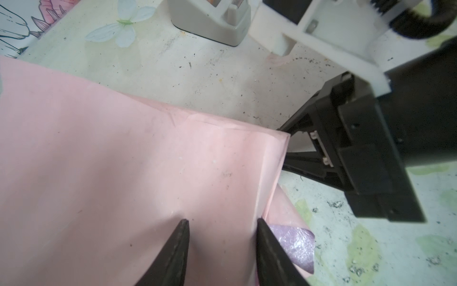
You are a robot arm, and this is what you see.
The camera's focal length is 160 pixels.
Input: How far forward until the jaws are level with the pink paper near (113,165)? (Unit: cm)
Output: Around 3 centimeters
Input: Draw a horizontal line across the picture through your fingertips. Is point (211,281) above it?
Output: No
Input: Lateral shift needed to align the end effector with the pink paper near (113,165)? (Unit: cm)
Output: Left 7 centimeters
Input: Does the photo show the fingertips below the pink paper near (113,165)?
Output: Yes
